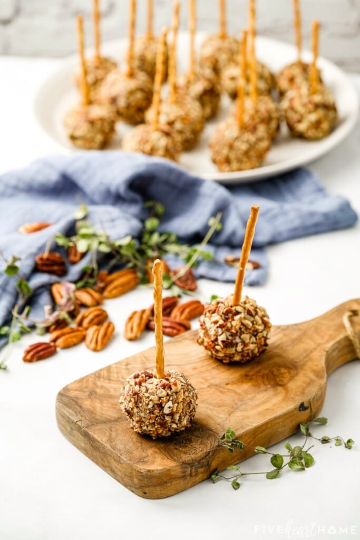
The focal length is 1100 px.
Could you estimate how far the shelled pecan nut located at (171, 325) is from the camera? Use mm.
674 mm

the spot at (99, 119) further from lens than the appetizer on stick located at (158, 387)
yes

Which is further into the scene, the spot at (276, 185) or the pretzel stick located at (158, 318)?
the spot at (276, 185)

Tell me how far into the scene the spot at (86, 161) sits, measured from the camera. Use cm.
79.5 cm

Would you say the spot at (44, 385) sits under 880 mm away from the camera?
yes

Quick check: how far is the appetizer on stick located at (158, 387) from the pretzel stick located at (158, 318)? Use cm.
3.6 cm

